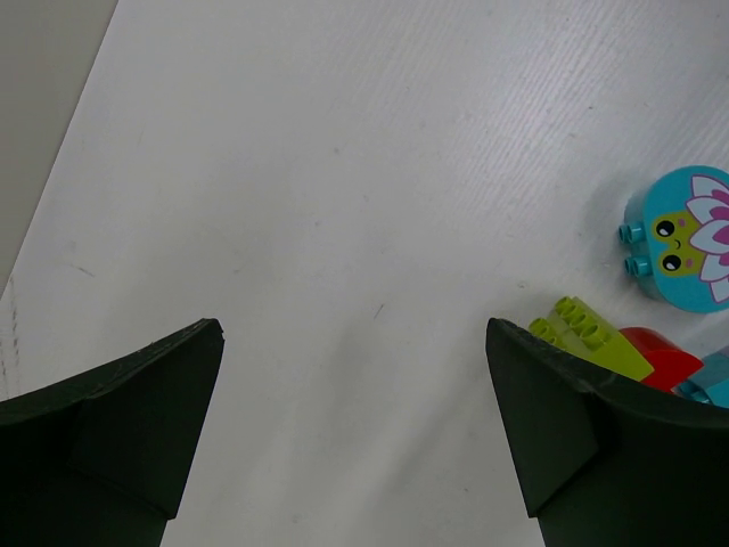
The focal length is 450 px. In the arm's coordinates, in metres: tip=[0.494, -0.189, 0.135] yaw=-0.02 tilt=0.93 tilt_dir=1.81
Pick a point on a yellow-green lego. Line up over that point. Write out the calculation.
Yellow-green lego: pixel (573, 327)
Going straight down, the gripper lands at: (421, 306)
Error right in the image ≈ 0.075 m
Error up in the image ≈ -0.004 m
Image right, in the arm's axes = (cos(yaw), sin(yaw)) = (cos(-0.02), sin(-0.02)) = (1.000, -0.020)
Image up, in the arm's axes = (-sin(yaw), cos(yaw)) = (0.020, 1.000)
Move = error right × image right + error up × image up = 0.075 × (1.000, -0.020) + (-0.004) × (0.020, 1.000) = (0.075, -0.005) m
Target = tip + move = (0.494, -0.189) + (0.075, -0.005) = (0.569, -0.194) m
Length of the move = √(0.075² + (-0.005)²) = 0.075 m
Lined up before the move (within 0.02 m)? 0.075 ≥ 0.02, so no
